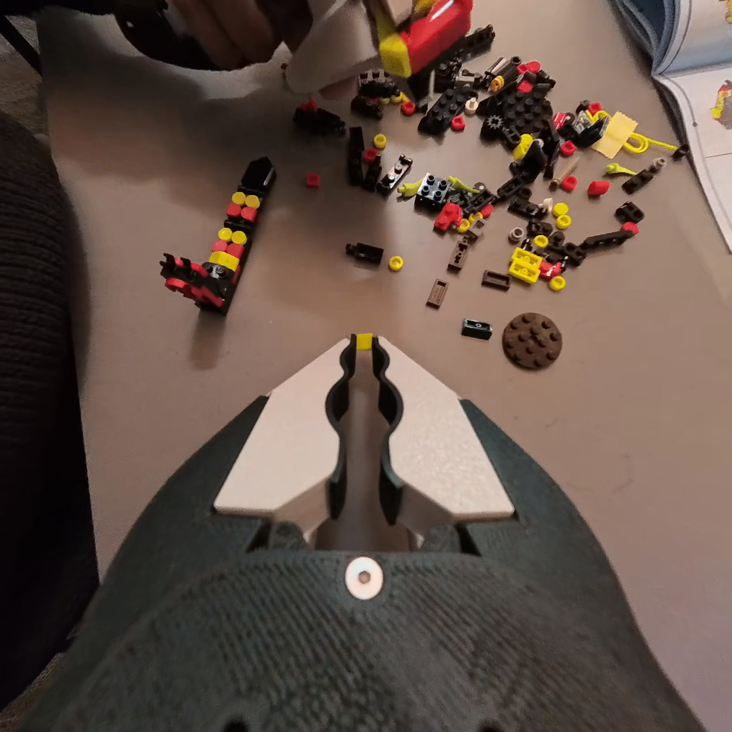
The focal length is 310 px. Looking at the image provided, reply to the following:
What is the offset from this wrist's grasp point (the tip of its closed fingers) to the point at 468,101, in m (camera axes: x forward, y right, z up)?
(0.047, 0.067, 0.157)

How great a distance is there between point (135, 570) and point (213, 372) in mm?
129

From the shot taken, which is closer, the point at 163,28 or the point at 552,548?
the point at 552,548

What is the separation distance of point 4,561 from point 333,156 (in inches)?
11.05

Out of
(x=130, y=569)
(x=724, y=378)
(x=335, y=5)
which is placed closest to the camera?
(x=130, y=569)

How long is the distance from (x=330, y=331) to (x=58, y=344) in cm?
13.9

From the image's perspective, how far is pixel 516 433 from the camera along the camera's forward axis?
0.164m

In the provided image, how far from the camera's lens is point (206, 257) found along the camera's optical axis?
0.184 m

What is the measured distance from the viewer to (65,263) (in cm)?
16.7

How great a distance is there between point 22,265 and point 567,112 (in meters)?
0.323

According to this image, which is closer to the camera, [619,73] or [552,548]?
[552,548]

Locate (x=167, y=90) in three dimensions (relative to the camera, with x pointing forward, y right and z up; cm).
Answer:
(20.6, -13.3, 18.4)

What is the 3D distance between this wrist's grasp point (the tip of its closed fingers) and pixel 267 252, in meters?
0.086

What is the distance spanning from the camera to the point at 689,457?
0.530ft

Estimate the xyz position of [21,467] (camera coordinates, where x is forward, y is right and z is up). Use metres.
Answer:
(0.144, -0.161, -0.048)

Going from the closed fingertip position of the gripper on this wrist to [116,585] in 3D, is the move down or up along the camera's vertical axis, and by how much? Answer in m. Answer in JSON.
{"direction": "down", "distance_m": 0.052}

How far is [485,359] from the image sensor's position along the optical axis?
172mm

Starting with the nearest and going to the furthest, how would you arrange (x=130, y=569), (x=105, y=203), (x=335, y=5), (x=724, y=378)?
1. (x=130, y=569)
2. (x=335, y=5)
3. (x=724, y=378)
4. (x=105, y=203)

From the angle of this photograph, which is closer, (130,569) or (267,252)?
(130,569)

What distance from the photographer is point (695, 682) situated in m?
0.142

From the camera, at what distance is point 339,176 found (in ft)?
0.637

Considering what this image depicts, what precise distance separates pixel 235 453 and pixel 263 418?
0.013 metres

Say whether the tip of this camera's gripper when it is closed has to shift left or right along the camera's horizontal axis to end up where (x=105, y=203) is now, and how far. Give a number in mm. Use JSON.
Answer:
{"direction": "left", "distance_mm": 161}

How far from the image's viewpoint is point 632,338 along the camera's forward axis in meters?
0.174

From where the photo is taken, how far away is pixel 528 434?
0.539 ft

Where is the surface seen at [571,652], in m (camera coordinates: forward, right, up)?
(0.043, 0.028, -0.040)

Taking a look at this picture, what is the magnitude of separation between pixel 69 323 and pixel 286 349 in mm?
125
